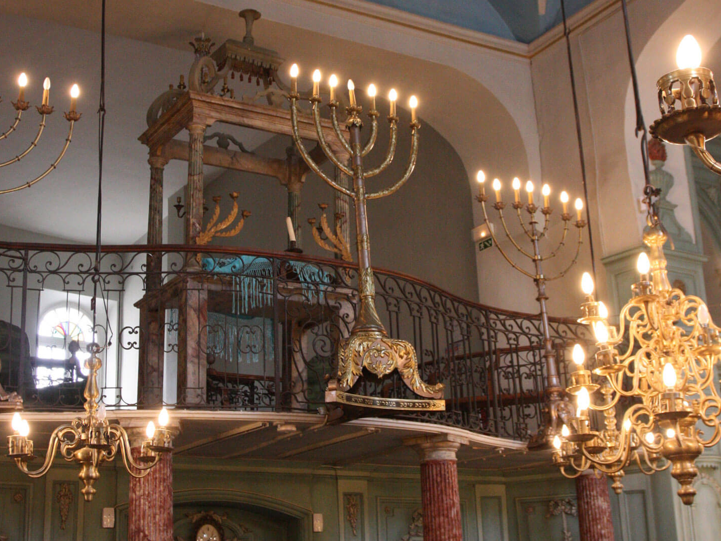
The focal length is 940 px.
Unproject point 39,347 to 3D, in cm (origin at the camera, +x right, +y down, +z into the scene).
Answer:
(-620, 149, 1814)

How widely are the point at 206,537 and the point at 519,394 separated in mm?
3670

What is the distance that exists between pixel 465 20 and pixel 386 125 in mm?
2519

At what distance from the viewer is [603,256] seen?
11044 mm

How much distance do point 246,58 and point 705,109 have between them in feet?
23.8

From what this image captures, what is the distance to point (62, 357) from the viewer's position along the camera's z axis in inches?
737

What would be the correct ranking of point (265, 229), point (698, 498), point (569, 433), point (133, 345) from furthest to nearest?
point (265, 229) → point (698, 498) → point (133, 345) → point (569, 433)

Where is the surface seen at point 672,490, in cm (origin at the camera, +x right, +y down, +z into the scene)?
(330, 233, 999)

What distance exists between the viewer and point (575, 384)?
6.05 meters

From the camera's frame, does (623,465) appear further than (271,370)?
No

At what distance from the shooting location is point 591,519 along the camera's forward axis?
9.71 meters

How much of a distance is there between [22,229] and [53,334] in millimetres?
2213

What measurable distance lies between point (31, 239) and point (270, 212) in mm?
5782

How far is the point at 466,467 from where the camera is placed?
11341 mm

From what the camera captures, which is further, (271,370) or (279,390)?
(271,370)

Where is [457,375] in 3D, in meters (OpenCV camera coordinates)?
(0.97, 1.05, 9.46)

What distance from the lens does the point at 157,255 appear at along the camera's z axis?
8.44 meters

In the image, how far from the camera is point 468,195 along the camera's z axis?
43.4 ft

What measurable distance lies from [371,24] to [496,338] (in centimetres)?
459

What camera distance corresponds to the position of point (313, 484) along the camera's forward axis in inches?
412

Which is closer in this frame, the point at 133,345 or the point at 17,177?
the point at 133,345

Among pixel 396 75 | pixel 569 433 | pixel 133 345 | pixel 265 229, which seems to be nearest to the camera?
pixel 569 433

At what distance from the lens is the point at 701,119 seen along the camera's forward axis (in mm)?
3309
